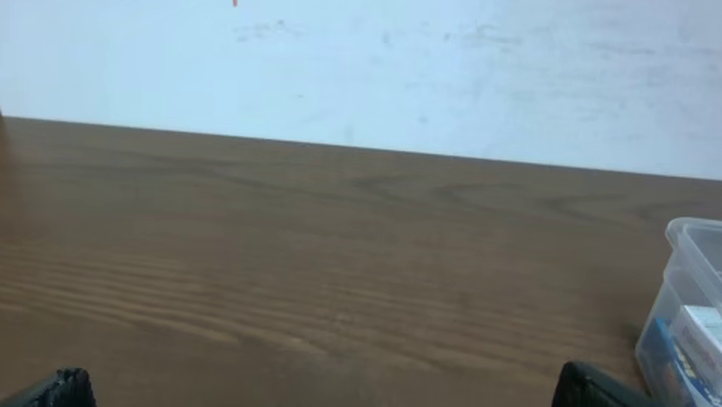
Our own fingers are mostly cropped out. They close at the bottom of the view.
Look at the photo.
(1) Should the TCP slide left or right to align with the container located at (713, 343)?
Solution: Relative to my fingers, the container located at (713, 343) is on my right.
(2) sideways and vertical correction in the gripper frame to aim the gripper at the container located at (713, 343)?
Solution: The sideways and vertical offset from the gripper's axis to the container located at (713, 343) is 0.221 meters to the right and 0.105 meters down.
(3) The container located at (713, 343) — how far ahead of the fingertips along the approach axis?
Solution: Projected onto the approach axis, the distance from the fingertips to the container located at (713, 343) comes to 0.136 meters.
